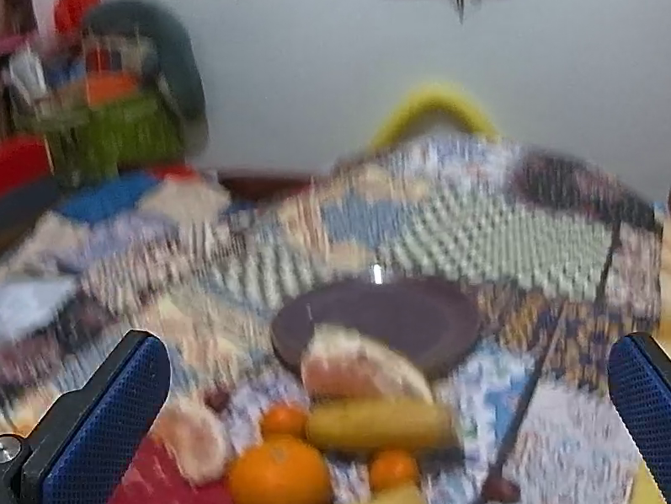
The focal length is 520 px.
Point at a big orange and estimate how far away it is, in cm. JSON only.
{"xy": [278, 481], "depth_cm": 26.3}
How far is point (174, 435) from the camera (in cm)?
32.7
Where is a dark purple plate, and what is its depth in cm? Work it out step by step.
Position in the image: (428, 321)
Endpoints: (274, 318), (479, 333)
Size in pixels = sqrt((479 - 274)^2 + (333 - 318)^2) = 206 px
Real size: about 19.0 cm
Depth = focal length * real size / size in pixels = 520 * 19.0 / 206 = 48.0 cm
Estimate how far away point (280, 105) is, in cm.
179.2
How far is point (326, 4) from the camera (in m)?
1.62
